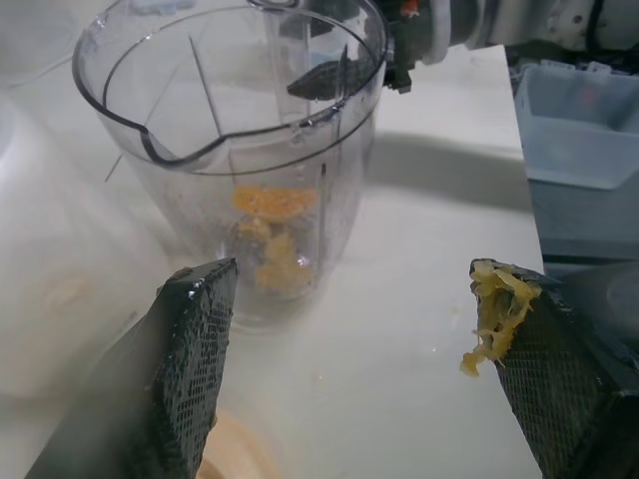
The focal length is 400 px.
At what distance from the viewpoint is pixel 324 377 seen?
25.9cm

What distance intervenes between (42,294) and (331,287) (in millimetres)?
181

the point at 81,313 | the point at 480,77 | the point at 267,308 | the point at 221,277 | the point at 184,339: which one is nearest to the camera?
the point at 184,339

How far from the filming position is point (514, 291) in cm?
8.1

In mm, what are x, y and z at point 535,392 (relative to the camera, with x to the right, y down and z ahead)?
(42, 30, 75)

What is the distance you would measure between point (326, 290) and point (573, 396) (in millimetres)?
234

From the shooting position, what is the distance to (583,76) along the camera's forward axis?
1.126 m

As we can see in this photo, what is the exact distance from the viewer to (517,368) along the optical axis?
8.1 cm

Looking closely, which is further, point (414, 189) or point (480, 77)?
point (480, 77)

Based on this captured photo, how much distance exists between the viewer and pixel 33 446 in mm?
239

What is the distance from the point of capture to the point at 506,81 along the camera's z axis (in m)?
0.453

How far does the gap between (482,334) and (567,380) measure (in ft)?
0.085

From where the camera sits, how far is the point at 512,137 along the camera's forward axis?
39.8 centimetres

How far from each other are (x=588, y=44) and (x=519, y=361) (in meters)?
0.277

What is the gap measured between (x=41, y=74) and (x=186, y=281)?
0.531 m

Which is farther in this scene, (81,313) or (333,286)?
(333,286)

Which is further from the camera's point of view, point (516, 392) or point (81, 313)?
point (81, 313)

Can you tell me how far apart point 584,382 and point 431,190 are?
30.5 centimetres

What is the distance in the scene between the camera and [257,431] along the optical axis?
9.36 inches

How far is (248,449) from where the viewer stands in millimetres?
222

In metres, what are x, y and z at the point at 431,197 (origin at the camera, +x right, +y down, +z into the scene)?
(0.100, -0.039, 0.349)

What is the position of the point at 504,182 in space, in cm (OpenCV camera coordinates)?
(17.2, -5.4, 36.2)

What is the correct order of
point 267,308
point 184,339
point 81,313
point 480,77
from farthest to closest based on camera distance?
point 480,77 → point 267,308 → point 81,313 → point 184,339
